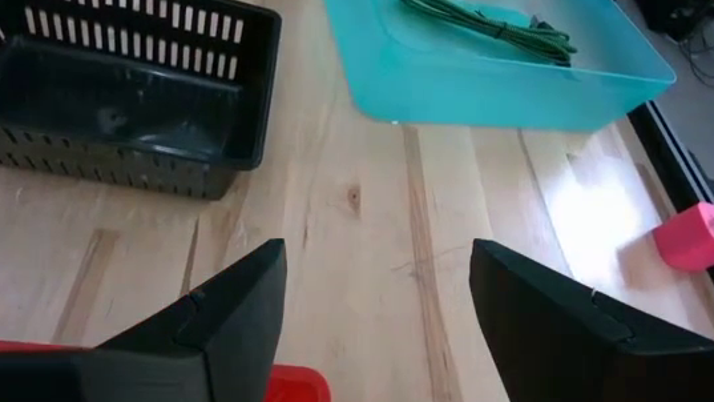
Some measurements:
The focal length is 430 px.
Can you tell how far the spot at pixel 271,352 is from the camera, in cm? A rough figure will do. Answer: approximately 9 cm
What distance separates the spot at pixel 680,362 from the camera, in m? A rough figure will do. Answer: approximately 0.05 m
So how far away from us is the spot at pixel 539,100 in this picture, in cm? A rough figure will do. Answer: approximately 31 cm
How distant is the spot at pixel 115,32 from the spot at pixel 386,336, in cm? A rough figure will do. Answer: approximately 22 cm
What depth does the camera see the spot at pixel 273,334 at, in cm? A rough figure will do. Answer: approximately 9 cm
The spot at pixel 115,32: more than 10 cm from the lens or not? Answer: yes
